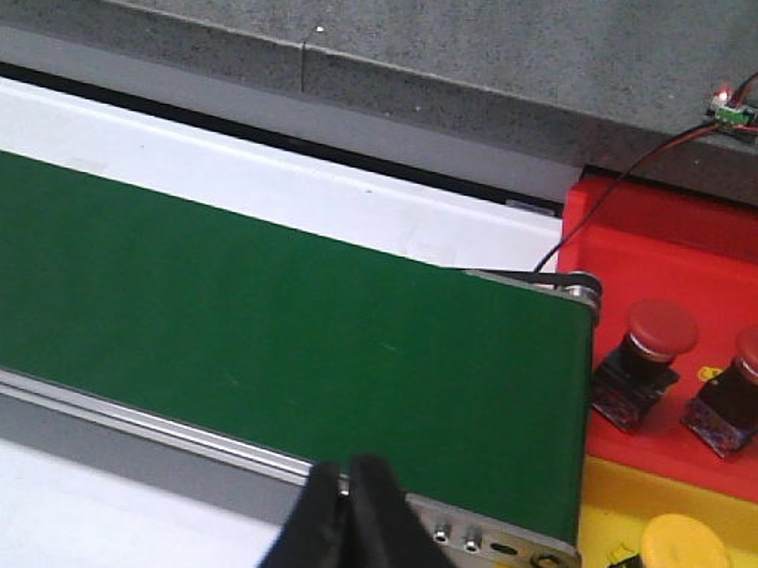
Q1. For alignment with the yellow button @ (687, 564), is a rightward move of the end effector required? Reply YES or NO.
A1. YES.

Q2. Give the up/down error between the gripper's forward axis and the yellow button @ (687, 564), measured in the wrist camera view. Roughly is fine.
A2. Down by 130mm.

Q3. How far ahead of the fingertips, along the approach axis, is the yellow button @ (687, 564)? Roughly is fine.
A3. 151mm.

